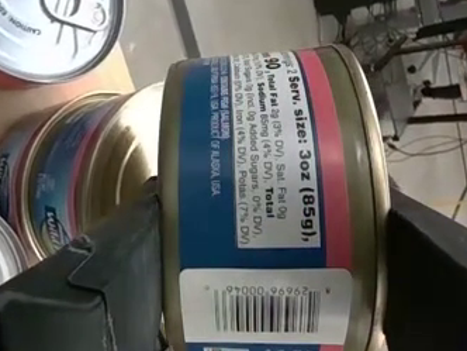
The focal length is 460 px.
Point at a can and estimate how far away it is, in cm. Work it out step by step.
Location: (276, 191)
Endpoints: (163, 207), (388, 207)
Apparent size = 388 - 163 = 225 px
Physical size ~ 4.3 cm
Distance = focal length * physical size / apparent size = 460 * 4.3 / 225 = 8.8 cm
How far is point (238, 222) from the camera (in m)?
0.088
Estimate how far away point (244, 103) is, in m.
0.099
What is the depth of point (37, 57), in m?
0.187
